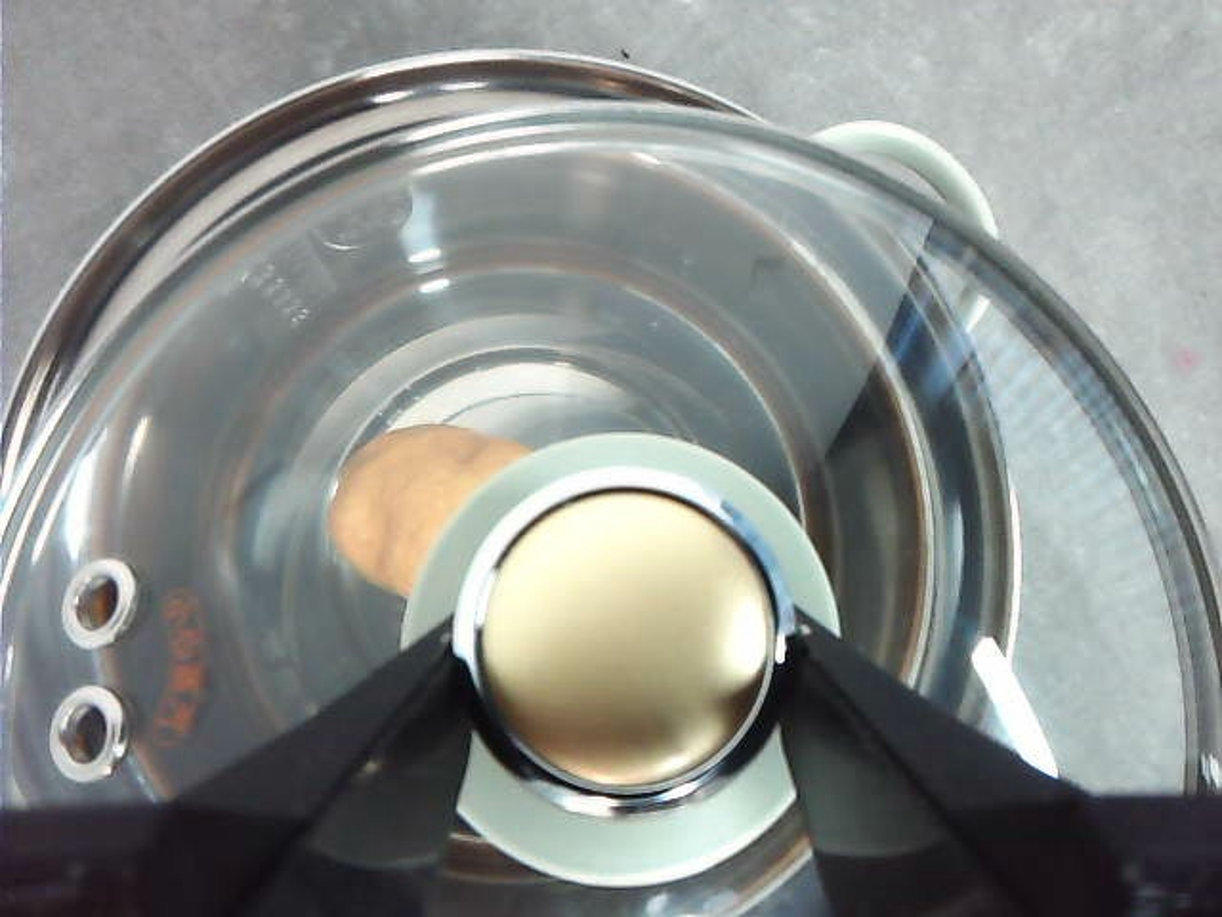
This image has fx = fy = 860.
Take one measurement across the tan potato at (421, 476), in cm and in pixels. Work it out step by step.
Actual size ≈ 4.7 cm
Opposite edges: (350, 560), (462, 428)
Apparent size = √((462 − 350)² + (560 − 428)²) = 173 px
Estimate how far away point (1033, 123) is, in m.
0.392
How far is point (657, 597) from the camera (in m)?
0.110
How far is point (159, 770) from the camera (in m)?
0.196
